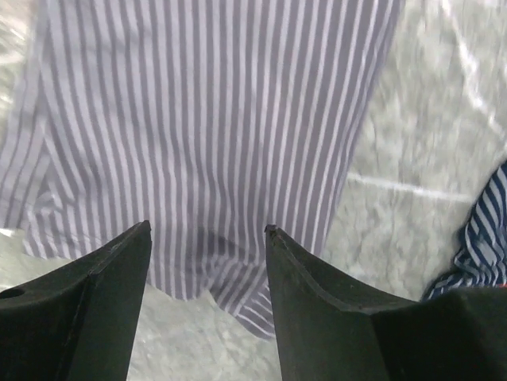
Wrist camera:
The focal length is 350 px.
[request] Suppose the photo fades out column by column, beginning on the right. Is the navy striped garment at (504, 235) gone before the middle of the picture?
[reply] yes
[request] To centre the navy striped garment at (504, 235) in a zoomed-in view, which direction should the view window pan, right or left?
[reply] right
